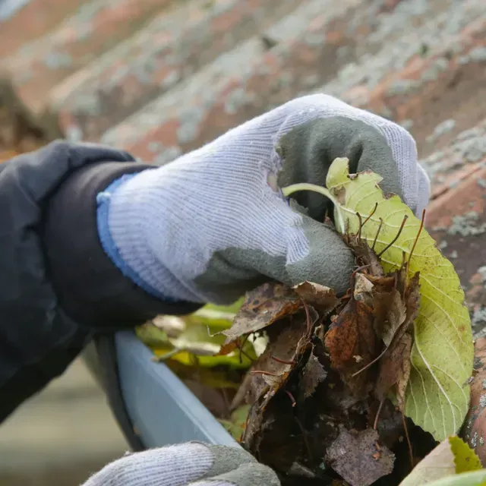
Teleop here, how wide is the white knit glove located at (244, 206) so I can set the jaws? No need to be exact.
about 110 mm

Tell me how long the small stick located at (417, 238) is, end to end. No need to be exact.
about 29 mm

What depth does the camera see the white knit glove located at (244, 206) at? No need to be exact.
about 540 mm

